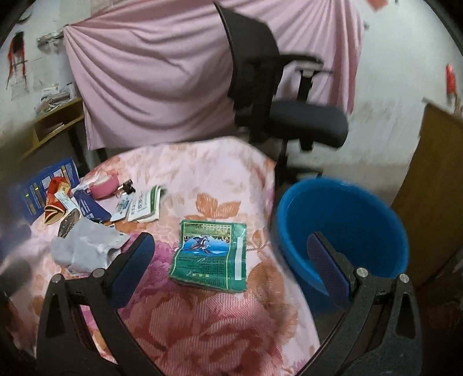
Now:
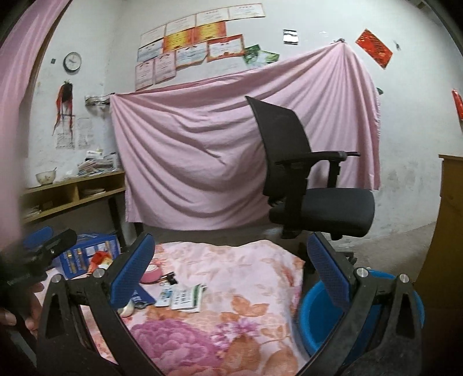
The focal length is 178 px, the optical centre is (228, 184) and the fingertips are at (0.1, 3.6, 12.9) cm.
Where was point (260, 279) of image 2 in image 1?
[228, 174]
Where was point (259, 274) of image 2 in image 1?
[226, 168]
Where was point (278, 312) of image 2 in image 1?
[252, 213]
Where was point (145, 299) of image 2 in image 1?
[99, 215]
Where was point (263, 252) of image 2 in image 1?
[229, 147]
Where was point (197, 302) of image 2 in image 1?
[155, 206]
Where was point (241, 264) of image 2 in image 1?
[205, 160]
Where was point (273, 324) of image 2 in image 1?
[249, 228]
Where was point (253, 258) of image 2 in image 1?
[218, 153]
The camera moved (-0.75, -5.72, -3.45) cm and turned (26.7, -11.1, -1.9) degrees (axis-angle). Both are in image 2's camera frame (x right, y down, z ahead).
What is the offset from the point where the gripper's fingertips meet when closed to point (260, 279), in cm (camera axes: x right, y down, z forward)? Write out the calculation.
In image 1: (228, 174)
Lens distortion: too large to triangulate
Estimated depth ~ 26.6 cm
Right of the camera ~ 5.5 cm
Down from the camera ~ 16.0 cm
From the fingertips = (right, down, depth) - fingertips = (5.5, 16.0, 26.6) - (0.1, 3.6, 12.9) = (5.4, 12.4, 13.7) cm
Between the fingers? no
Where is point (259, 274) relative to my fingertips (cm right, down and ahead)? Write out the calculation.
In image 1: (226, 168)
Lens distortion: too large to triangulate
Estimated depth ~ 28.0 cm
Right of the camera ~ 5.5 cm
Down from the camera ~ 15.7 cm
From the fingertips = (right, down, depth) - fingertips = (5.5, 15.7, 28.0) - (0.1, 3.6, 12.9) = (5.4, 12.1, 15.1) cm
Between the fingers? no
